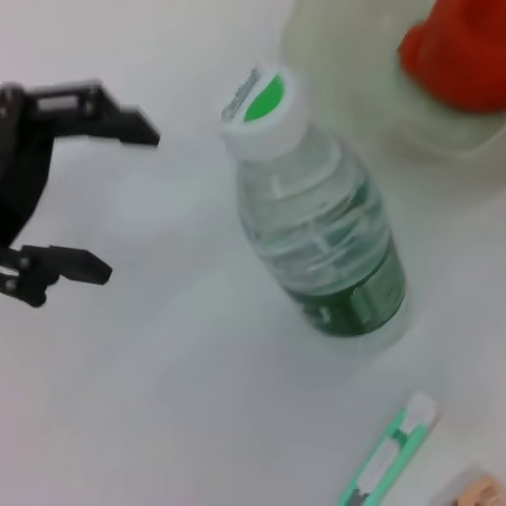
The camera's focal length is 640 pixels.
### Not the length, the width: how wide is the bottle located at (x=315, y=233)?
5.6 cm

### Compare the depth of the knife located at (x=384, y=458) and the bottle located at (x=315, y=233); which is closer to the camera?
The bottle

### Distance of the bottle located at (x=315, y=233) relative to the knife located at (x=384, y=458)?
12.9 cm

